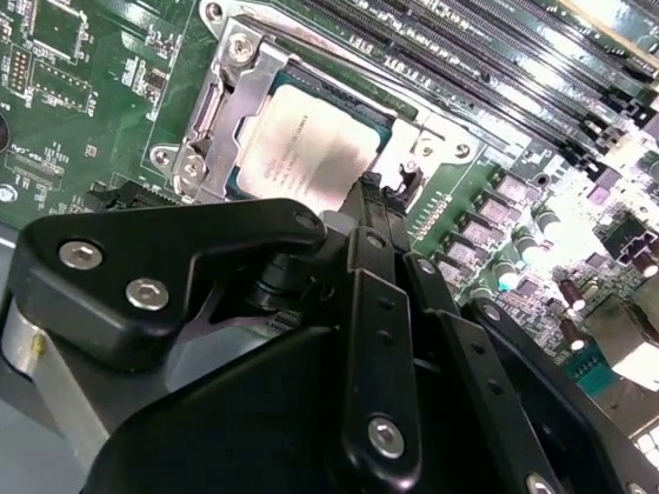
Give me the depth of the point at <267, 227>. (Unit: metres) 0.102
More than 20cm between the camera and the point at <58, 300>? No.
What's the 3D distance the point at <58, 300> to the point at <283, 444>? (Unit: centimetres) 3.8
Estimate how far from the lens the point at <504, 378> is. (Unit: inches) 3.4
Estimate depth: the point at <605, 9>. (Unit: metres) 0.135
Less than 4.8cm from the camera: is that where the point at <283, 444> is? No.
